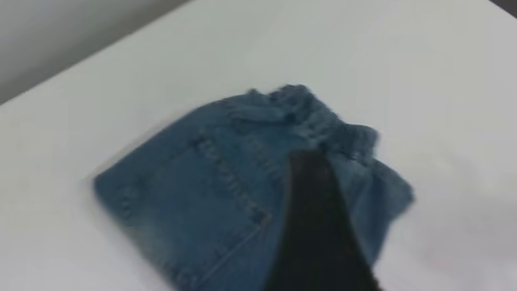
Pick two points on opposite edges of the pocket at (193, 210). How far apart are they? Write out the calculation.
Actual span ~ 12.2 cm
Opposite edges: (142, 250), (237, 178)
Span in pixels = sqrt((237 - 142)**2 + (250 - 178)**2) = 119 px
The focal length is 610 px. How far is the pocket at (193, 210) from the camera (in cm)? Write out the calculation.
Distance from the camera = focal length * actual span / span in pixels = 610 * 12.2 / 119 = 62.5 cm
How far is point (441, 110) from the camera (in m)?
0.790
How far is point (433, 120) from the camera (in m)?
0.778
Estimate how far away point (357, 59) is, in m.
0.838
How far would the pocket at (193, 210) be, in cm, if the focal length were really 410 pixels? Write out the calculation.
Distance from the camera = focal length * actual span / span in pixels = 410 * 12.2 / 119 = 42.0 cm
